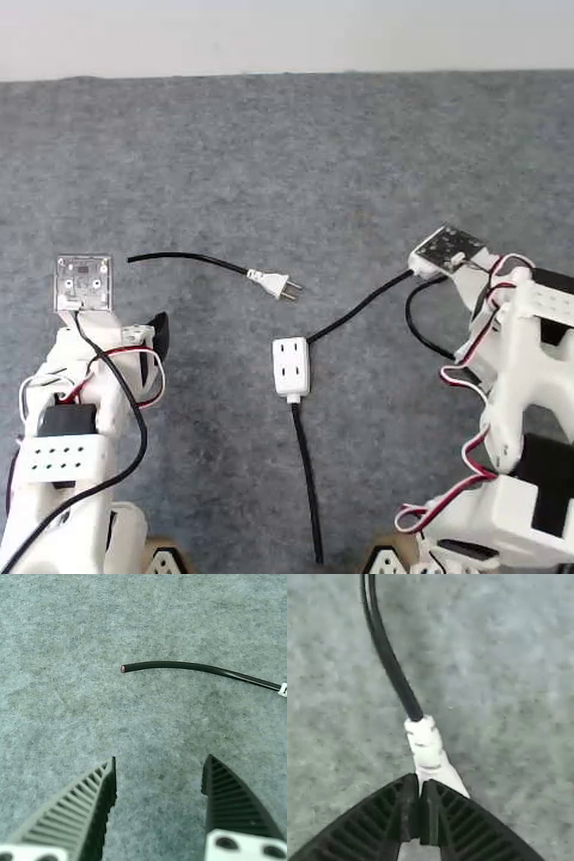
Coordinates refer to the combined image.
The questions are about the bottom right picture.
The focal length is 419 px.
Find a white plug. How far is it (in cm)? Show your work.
Pixel: (429, 750)
Opposite edges: (415, 768), (446, 754)
Span in pixels = sqrt((446 - 415)^2 + (768 - 754)^2) = 34 px
Actual span ≈ 1.1 cm
Depth = focal length * actual span / span in pixels = 419 * 1.1 / 34 = 13.6 cm
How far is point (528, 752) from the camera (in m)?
0.136
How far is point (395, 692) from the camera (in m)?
0.126
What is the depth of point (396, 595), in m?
0.114
